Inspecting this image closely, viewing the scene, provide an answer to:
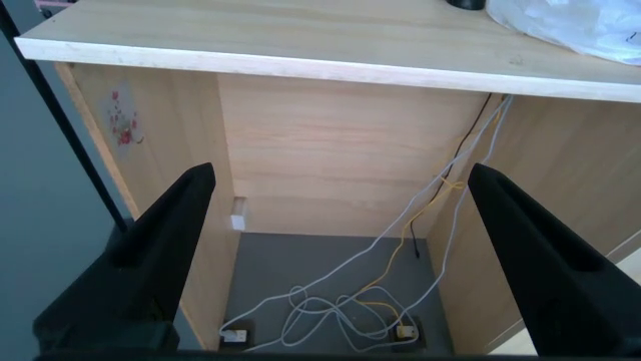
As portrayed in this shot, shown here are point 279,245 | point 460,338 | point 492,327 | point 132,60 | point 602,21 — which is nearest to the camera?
point 132,60

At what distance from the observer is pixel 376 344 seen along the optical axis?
1.062 meters

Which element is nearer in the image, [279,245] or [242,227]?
[242,227]

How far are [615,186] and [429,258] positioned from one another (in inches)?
29.19

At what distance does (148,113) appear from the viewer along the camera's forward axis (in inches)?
18.72

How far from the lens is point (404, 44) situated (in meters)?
0.328

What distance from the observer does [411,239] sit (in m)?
1.299

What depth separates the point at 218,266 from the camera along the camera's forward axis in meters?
0.941

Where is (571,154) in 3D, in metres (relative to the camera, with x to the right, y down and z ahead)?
(0.493, -0.060, 0.668)

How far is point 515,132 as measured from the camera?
825 millimetres

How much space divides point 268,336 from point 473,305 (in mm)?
618

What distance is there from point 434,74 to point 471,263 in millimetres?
845

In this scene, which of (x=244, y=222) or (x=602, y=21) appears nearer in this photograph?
(x=602, y=21)

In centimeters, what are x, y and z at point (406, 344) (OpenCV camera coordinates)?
(26.7, 50.4, 107.1)

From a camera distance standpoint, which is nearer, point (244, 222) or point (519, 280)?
point (519, 280)

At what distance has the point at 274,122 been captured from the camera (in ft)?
3.024

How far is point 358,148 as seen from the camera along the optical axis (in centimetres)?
99.7

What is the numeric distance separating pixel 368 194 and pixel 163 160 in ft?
2.406

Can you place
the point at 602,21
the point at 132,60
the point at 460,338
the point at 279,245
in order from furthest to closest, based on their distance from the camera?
the point at 279,245, the point at 460,338, the point at 602,21, the point at 132,60

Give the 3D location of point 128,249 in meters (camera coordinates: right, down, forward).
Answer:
(-0.050, 0.016, 0.087)

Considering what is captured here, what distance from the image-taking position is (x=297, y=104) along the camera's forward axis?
0.885 m

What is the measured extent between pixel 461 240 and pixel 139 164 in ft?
3.054

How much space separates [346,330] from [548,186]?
0.711m
